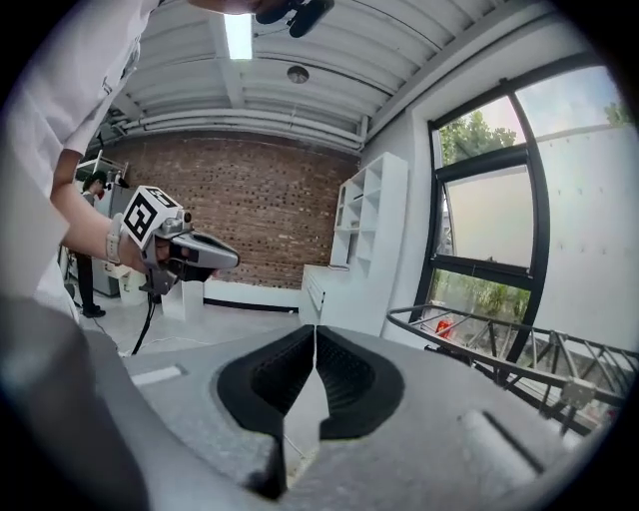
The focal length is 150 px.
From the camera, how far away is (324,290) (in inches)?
41.73

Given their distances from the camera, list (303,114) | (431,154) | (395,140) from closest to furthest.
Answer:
1. (431,154)
2. (395,140)
3. (303,114)

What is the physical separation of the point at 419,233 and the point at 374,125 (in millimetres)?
1610

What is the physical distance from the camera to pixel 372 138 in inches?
69.15

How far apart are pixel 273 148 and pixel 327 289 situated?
1.93 meters

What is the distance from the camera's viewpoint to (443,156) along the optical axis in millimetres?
1057

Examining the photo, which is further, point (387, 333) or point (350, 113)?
point (350, 113)

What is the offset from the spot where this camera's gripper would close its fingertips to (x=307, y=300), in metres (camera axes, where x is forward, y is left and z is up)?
(1.596, 0.118, -0.520)

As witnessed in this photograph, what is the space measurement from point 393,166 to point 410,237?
58.2cm

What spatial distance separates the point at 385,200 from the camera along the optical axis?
103.6 centimetres

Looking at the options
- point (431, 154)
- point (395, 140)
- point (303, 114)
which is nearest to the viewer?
point (431, 154)

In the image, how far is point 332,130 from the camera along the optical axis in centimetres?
165.5

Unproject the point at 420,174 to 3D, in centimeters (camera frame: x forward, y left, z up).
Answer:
(105.8, -88.1, 66.5)

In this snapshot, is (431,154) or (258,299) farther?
(258,299)

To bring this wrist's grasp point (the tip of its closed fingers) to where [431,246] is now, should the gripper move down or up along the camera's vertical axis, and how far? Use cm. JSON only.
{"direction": "up", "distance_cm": 10.3}

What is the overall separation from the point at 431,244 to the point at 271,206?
181.3 centimetres

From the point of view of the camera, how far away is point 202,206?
1.65 meters

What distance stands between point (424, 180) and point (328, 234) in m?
1.29

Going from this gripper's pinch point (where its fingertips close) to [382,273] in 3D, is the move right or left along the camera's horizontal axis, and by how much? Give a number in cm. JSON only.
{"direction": "right", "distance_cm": 49.8}

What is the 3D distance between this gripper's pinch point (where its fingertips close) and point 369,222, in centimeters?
129.9

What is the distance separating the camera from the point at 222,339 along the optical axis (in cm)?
118.1

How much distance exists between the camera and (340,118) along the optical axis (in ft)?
5.38

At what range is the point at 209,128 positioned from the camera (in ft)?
4.86

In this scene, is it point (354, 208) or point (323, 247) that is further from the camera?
point (323, 247)

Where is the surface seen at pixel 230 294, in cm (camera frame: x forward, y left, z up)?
(178.3, 115.2, -56.9)

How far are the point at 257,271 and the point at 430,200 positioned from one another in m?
2.07

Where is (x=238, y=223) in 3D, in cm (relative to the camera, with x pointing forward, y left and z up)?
(177.2, 101.2, 36.6)
